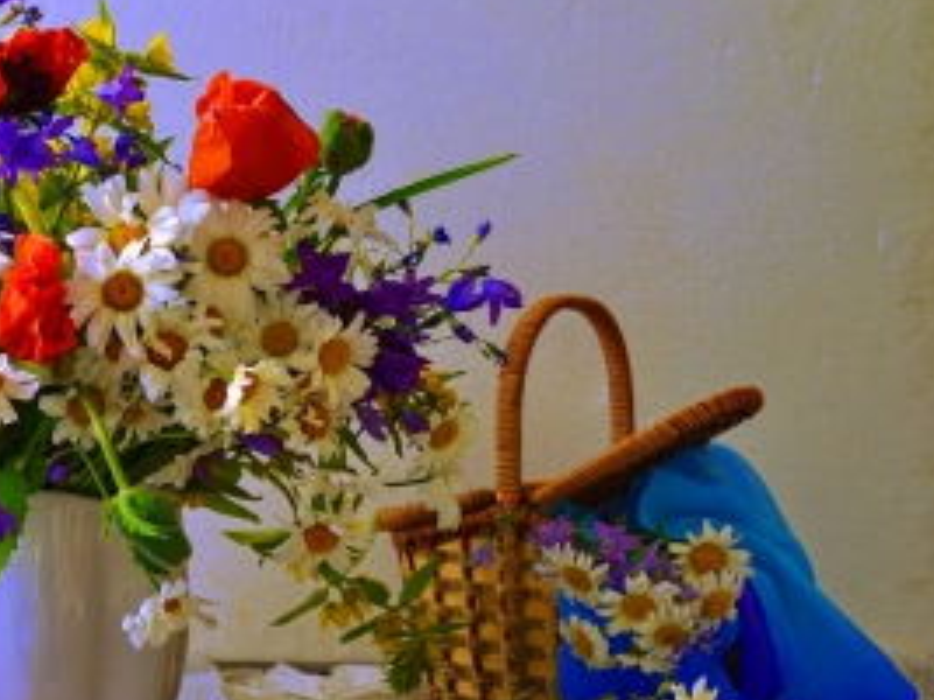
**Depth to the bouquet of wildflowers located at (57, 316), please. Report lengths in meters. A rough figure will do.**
about 1.06 meters

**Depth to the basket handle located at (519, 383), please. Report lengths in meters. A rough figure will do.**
about 1.39 meters

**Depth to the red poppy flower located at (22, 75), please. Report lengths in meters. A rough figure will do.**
about 1.09 meters

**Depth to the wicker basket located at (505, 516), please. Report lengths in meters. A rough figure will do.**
about 1.35 meters

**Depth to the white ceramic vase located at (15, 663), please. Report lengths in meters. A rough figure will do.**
about 1.16 meters

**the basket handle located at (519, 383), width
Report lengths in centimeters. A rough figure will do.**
about 8 centimeters

